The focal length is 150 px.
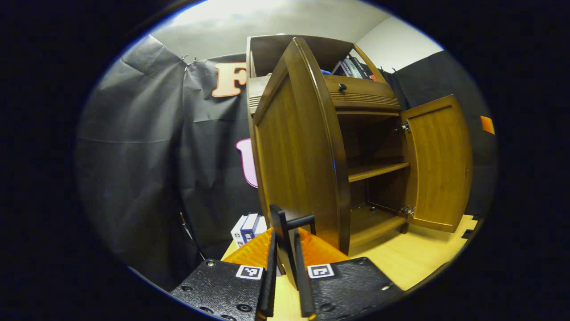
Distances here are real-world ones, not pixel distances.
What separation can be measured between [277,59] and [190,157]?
2.466 feet

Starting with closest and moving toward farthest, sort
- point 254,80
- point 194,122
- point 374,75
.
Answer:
point 254,80 → point 374,75 → point 194,122

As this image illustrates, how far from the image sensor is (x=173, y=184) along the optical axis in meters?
0.460

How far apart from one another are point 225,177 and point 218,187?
0.217ft

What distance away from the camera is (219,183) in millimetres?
649

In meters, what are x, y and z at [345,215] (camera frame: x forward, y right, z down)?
(0.098, 0.048, 0.047)

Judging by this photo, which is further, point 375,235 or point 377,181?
point 377,181

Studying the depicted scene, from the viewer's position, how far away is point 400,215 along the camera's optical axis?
448 mm

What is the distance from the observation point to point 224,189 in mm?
661

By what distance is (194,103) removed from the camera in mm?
596

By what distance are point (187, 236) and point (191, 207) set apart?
171 millimetres

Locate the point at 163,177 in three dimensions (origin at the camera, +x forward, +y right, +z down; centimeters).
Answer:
(39.7, -46.7, 6.5)

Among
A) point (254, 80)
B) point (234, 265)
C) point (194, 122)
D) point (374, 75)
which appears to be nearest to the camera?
point (234, 265)

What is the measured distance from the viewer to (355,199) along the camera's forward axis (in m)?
0.744

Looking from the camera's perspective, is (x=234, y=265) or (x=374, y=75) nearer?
(x=234, y=265)

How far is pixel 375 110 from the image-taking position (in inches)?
14.78

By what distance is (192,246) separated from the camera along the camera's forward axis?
1.540 feet

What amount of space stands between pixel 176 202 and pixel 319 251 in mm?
636

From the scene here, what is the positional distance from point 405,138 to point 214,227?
962mm

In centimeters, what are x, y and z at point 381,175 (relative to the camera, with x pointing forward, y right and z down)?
(59.8, 49.1, 7.5)

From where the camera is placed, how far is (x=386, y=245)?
0.373 metres

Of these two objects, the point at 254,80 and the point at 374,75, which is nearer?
the point at 254,80

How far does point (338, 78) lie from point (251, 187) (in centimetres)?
67.1
